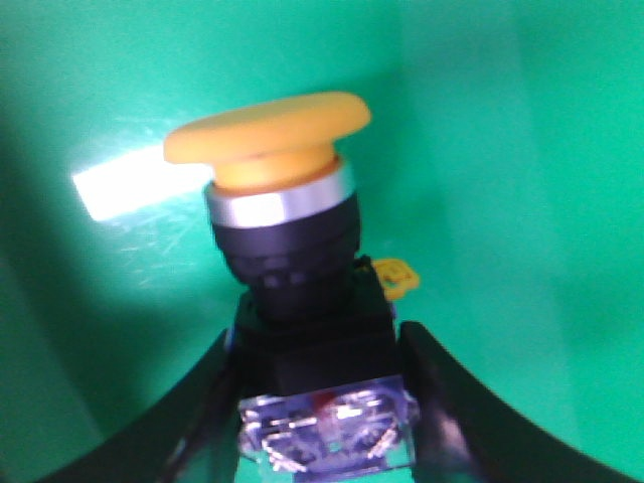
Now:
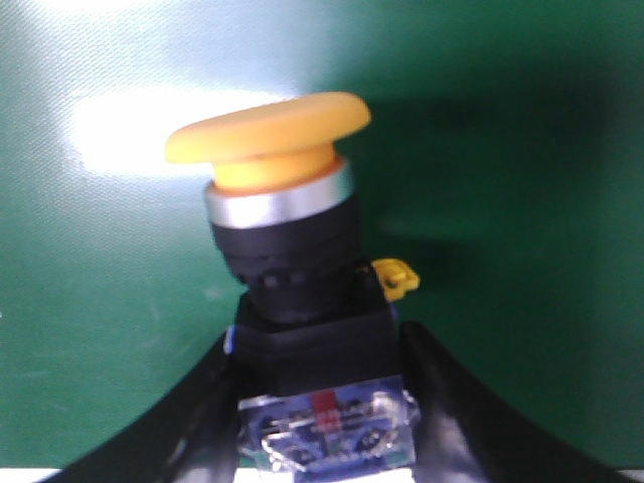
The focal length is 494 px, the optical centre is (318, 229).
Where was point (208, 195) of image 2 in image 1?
moved
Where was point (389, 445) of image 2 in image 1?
moved
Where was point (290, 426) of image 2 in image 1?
moved
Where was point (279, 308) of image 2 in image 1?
moved
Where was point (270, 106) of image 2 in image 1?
moved
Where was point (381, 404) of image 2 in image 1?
moved
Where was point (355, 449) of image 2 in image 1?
moved
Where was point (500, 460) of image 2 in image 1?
on the gripper
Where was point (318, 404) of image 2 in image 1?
moved
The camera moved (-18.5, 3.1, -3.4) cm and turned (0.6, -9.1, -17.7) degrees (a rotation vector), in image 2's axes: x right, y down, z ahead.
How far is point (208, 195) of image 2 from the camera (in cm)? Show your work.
Same point in image 1: it moved, so can't triangulate
Depth ≈ 8.9 cm
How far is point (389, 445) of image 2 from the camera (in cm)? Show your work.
Same point in image 1: it moved, so can't triangulate
Depth ≈ 9.7 cm
